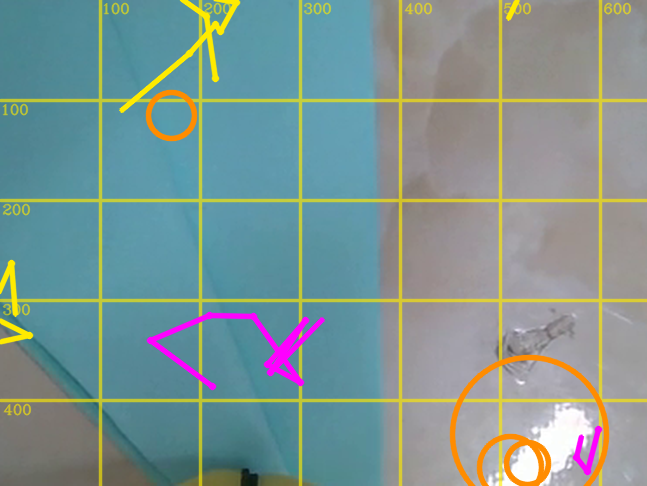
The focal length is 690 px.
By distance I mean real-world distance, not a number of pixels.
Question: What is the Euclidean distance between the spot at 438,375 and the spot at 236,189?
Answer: roughly 4.1 centimeters

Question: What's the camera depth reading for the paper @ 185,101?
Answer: I'd say 9.9 centimeters.

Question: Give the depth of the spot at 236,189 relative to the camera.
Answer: 9.9 centimeters.

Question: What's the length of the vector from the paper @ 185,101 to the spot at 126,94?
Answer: Roughly 0.9 centimeters in a straight line.

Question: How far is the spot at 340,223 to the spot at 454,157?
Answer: 2.2 centimeters

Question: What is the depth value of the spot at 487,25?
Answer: About 11.8 centimeters from the camera.

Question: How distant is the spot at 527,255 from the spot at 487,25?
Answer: They're about 3.8 centimeters apart.

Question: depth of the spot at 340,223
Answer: Roughly 10.4 centimeters from the viewpoint.

